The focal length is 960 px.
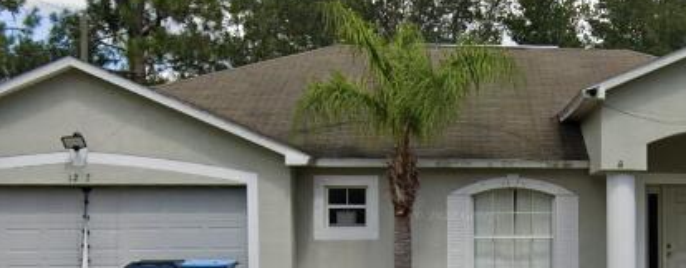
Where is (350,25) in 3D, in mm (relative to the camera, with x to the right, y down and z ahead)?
(105, -1348, 12070)

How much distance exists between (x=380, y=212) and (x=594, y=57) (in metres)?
6.64

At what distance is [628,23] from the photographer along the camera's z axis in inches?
1395

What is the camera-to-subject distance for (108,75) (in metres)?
12.9

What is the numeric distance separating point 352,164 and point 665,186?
4699 mm

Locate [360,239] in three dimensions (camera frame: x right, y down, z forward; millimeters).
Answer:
(247, 1468, 13406)

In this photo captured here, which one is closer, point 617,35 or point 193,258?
point 193,258

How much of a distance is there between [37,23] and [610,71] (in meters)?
25.6

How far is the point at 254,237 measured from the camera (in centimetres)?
1289

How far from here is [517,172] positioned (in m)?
13.3

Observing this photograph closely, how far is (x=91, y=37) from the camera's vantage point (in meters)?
34.8

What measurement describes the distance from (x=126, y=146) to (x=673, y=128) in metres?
7.23

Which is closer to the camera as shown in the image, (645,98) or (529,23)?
(645,98)

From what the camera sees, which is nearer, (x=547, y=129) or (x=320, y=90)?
(x=320, y=90)

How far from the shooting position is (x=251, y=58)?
32.9m

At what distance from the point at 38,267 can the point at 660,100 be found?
8579mm

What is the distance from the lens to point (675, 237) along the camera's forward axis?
1378 cm

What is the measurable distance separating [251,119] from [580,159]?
517 cm

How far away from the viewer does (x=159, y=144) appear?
13091 millimetres

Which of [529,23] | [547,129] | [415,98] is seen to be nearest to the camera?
[415,98]

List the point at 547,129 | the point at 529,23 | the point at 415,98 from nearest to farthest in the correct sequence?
the point at 415,98
the point at 547,129
the point at 529,23

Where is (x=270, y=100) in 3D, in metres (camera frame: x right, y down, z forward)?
(-1.15, -0.55, 15.95)

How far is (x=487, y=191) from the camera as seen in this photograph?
13.3m
